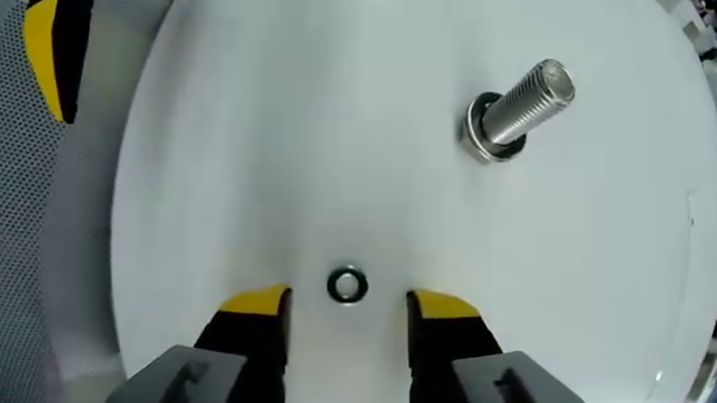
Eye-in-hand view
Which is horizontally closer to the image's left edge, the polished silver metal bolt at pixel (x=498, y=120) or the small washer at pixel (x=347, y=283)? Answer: The small washer.
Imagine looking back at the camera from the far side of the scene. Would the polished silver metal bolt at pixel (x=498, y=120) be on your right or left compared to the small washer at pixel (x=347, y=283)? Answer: Left.
